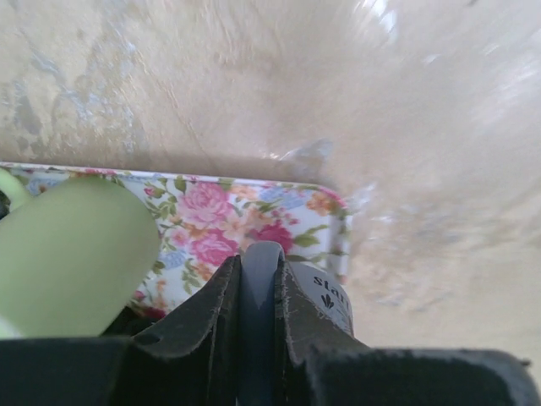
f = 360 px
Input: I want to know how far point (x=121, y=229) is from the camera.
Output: I'd say 21.0 centimeters.
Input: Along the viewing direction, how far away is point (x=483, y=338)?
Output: Estimated at 25.1 centimeters.
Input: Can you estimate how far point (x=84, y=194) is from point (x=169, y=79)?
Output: Just about 8.2 centimeters.
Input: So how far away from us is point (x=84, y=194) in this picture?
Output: Estimated at 21.1 centimeters.
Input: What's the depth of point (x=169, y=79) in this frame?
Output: Depth: 19.8 centimeters.
